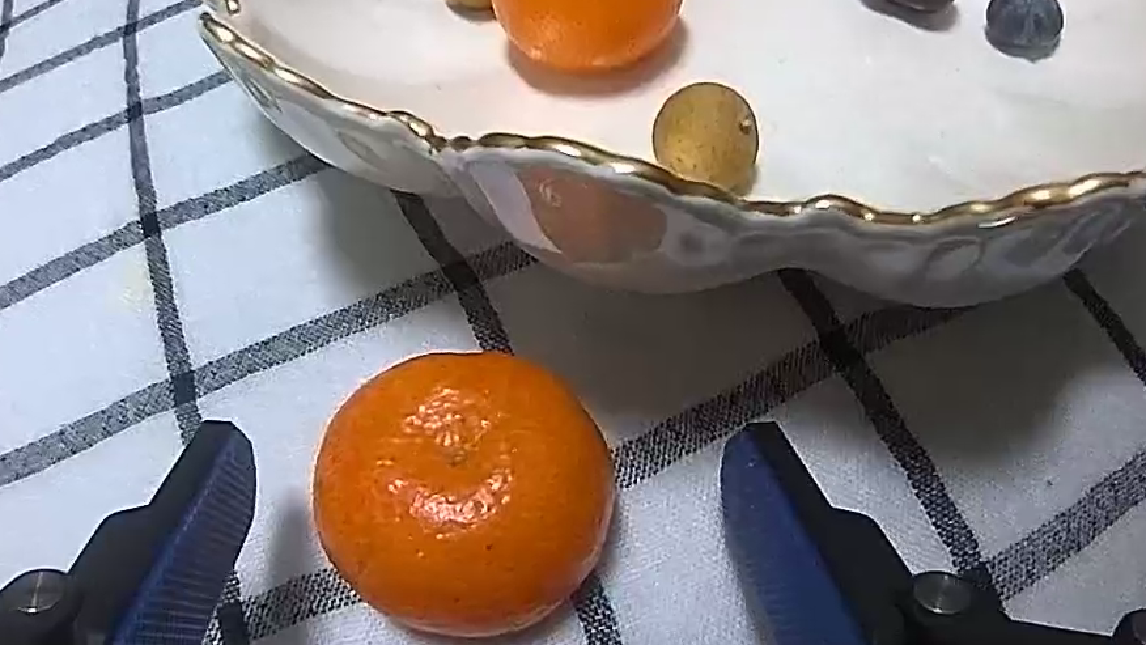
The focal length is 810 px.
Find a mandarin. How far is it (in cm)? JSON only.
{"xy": [462, 476], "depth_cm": 10.4}
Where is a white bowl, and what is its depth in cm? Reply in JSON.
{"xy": [926, 164], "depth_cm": 15.7}
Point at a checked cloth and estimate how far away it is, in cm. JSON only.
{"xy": [54, 251], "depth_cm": 18.9}
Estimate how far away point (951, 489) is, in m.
0.117
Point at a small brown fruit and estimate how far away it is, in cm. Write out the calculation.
Location: (701, 128)
Endpoints: (657, 116), (758, 148)
Span in the image = sqrt((758 - 657)**2 + (148 - 116)**2) = 106 px
Real span ~ 2.1 cm
Depth = focal length * real span / span in the image = 810 * 2.1 / 106 = 16.0 cm
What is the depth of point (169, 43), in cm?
24.7
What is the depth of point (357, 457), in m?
0.108
